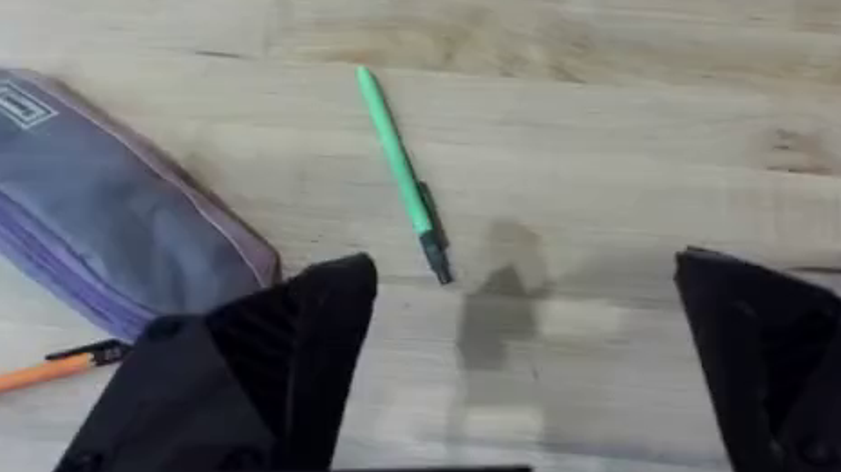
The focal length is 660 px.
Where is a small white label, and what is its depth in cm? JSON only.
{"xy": [0, 94], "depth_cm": 36.7}
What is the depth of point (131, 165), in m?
0.372
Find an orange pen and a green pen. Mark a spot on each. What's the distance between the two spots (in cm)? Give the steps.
Orange pen: at (98, 355), depth: about 39.7 cm
Green pen: at (415, 192), depth: about 40.4 cm
Offset in the image plane: about 21.3 cm
Depth offset = 40.4 - 39.7 = 0.7 cm
Distance = sqrt(offset in the image plane^2 + depth offset^2) = sqrt(21.3^2 + 0.7^2) = 21.3 cm
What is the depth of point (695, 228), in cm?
40.3
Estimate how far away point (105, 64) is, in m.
0.429
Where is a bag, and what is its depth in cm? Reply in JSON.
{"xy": [93, 212], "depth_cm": 33.4}
